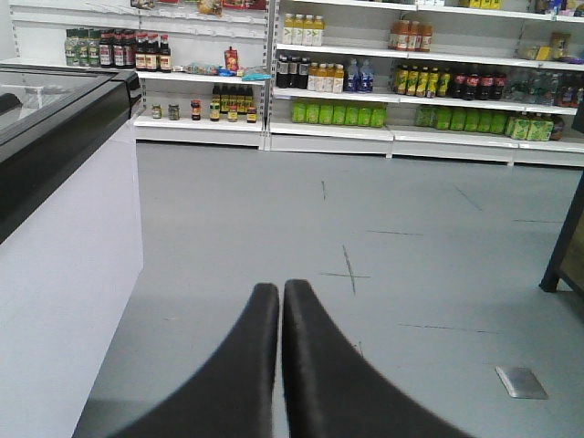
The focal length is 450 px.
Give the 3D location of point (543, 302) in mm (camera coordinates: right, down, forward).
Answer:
(1014, 399, 1761)

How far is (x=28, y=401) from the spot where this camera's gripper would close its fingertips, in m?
0.61

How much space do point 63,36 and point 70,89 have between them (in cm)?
274.6

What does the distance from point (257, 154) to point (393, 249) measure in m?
1.37

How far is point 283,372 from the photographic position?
0.18 metres

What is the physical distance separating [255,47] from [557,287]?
2466 mm

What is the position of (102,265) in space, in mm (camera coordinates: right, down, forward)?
(-340, 127, 867)

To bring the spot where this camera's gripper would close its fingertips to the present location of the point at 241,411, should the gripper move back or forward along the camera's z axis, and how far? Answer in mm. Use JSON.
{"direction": "back", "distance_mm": 54}

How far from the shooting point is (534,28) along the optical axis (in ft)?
10.79

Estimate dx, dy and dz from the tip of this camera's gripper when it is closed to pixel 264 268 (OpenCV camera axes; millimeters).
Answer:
(-69, 251, 1709)

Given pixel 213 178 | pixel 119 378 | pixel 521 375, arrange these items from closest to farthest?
pixel 119 378
pixel 521 375
pixel 213 178

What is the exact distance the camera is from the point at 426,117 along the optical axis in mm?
3479

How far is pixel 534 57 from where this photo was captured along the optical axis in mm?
3199

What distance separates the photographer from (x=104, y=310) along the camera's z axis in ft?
2.92

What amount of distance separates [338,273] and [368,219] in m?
0.56

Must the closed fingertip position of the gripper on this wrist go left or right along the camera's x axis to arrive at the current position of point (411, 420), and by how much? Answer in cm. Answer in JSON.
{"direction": "right", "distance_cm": 1.8}

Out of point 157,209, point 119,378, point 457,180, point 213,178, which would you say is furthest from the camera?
point 457,180

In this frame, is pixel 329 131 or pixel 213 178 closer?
pixel 213 178

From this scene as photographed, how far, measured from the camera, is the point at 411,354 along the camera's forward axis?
144.4 centimetres

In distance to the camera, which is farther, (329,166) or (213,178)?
(329,166)

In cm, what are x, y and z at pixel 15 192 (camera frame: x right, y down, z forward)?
(-29.1, -0.7, 50.0)

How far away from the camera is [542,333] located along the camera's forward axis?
5.222 ft

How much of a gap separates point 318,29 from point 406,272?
1.84m

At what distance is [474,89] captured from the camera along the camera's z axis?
3.24 m

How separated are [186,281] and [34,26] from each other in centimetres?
255.6

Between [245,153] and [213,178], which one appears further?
[245,153]

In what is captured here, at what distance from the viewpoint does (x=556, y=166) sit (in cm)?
335.5
